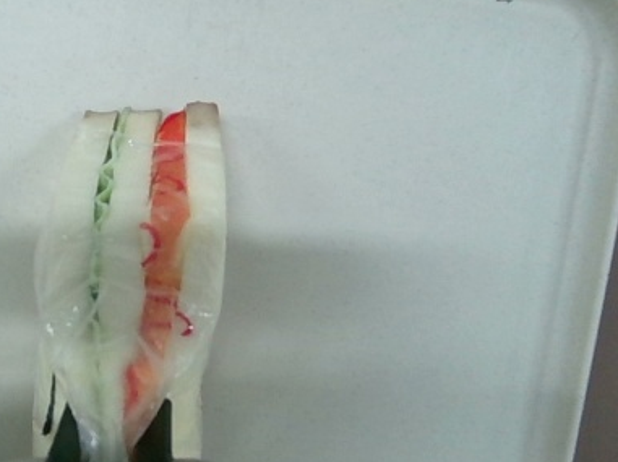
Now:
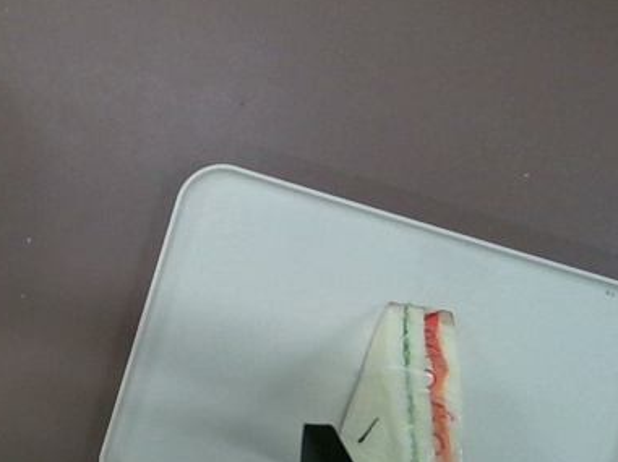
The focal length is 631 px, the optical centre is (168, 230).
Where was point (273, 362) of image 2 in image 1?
out of view
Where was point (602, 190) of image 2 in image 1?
out of view
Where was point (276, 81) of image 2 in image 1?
out of view
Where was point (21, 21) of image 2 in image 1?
out of view
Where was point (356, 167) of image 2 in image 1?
out of view
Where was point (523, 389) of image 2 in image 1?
[378, 221]
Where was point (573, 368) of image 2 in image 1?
[461, 159]
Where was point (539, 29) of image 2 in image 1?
out of view
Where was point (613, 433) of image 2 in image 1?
[544, 264]
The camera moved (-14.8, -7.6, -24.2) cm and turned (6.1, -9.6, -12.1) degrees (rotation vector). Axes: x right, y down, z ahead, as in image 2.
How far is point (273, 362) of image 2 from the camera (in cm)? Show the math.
In image 1: out of view, so can't triangulate
Depth by eye: about 46.9 cm
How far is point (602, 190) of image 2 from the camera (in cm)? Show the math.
In image 1: out of view, so can't triangulate
Depth by eye: about 45.3 cm
